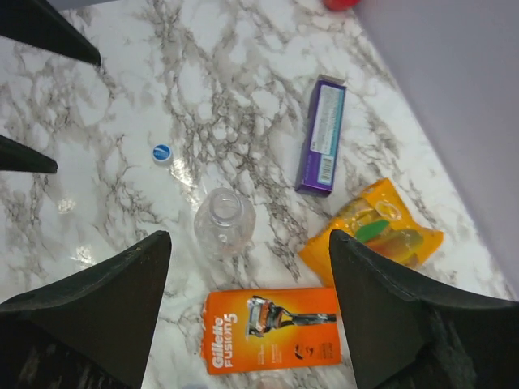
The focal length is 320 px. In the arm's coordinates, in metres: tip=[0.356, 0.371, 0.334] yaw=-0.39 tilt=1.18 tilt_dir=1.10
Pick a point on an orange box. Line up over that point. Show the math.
Orange box: pixel (258, 328)
Going straight down, the gripper lands at: (218, 276)
Error right in the picture ≈ 0.053 m
Error up in the picture ≈ -0.068 m
Picture right, in the arm's axes = (cos(yaw), sin(yaw)) = (cos(-0.39), sin(-0.39)) = (0.925, -0.380)
Picture up, in the arm's axes = (-sin(yaw), cos(yaw)) = (0.380, 0.925)
Move = error right × picture right + error up × picture up = 0.053 × (0.925, -0.380) + (-0.068) × (0.380, 0.925) = (0.023, -0.083) m
Target = tip + move = (0.356, 0.371) + (0.023, -0.083) = (0.379, 0.288) m
Length of the move = √(0.023² + (-0.083)²) = 0.086 m
Already lined up (within 0.02 m)? 0.086 ≥ 0.02, so no
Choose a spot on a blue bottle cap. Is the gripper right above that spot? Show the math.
Blue bottle cap: pixel (160, 154)
Going straight down, the gripper lands at: (218, 276)
Error right in the picture ≈ -0.089 m
Error up in the picture ≈ 0.173 m
Picture right, in the arm's axes = (cos(yaw), sin(yaw)) = (cos(-0.39), sin(-0.39)) = (0.925, -0.380)
Picture up, in the arm's axes = (-sin(yaw), cos(yaw)) = (0.380, 0.925)
Move = error right × picture right + error up × picture up = -0.089 × (0.925, -0.380) + 0.173 × (0.380, 0.925) = (-0.017, 0.194) m
Target = tip + move = (0.356, 0.371) + (-0.017, 0.194) = (0.339, 0.565) m
Length of the move = √((-0.017)² + 0.194²) = 0.195 m
Lined up (within 0.02 m)? 0.195 ≥ 0.02, so no
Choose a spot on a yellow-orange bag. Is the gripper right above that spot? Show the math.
Yellow-orange bag: pixel (375, 218)
Going straight down, the gripper lands at: (218, 276)
Error right in the picture ≈ 0.209 m
Error up in the picture ≈ 0.073 m
Picture right, in the arm's axes = (cos(yaw), sin(yaw)) = (cos(-0.39), sin(-0.39)) = (0.925, -0.380)
Picture up, in the arm's axes = (-sin(yaw), cos(yaw)) = (0.380, 0.925)
Move = error right × picture right + error up × picture up = 0.209 × (0.925, -0.380) + 0.073 × (0.380, 0.925) = (0.221, -0.012) m
Target = tip + move = (0.356, 0.371) + (0.221, -0.012) = (0.577, 0.359) m
Length of the move = √(0.221² + (-0.012)²) = 0.221 m
Lined up (within 0.02 m)? 0.221 ≥ 0.02, so no
